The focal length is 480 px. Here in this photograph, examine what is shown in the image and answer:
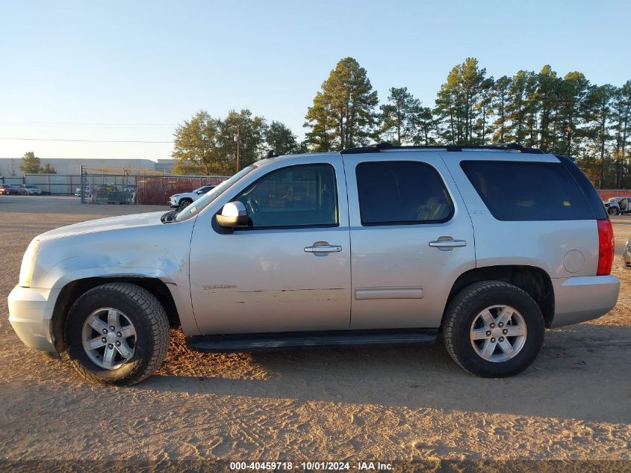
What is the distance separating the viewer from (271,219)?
3.93 metres

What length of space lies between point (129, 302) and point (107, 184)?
126ft

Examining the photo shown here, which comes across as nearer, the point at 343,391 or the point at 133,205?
the point at 343,391

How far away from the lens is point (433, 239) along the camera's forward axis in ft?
12.8

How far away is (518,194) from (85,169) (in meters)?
39.0

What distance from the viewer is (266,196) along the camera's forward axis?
159 inches

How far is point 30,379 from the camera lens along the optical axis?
389 centimetres

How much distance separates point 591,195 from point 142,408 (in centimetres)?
405

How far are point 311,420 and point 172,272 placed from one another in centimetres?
154

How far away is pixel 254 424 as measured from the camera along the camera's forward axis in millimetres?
3195

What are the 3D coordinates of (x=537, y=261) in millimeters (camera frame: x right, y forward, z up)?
(1847, 3975, -211)

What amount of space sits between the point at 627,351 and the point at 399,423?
112 inches

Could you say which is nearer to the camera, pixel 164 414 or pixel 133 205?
pixel 164 414

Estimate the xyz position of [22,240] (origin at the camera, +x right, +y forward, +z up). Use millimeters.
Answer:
(-7875, 12836, -121)

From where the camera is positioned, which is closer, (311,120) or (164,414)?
(164,414)

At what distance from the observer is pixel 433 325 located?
406 cm

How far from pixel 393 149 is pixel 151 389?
2858mm

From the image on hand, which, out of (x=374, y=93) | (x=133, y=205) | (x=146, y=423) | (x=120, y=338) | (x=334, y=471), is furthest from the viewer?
(x=374, y=93)

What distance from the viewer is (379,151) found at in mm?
4188

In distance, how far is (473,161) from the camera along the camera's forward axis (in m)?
4.21

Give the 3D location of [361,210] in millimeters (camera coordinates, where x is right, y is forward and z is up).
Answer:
(376, 3938, 216)

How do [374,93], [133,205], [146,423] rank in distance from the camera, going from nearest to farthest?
[146,423] → [133,205] → [374,93]

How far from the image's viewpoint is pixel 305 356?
14.8ft
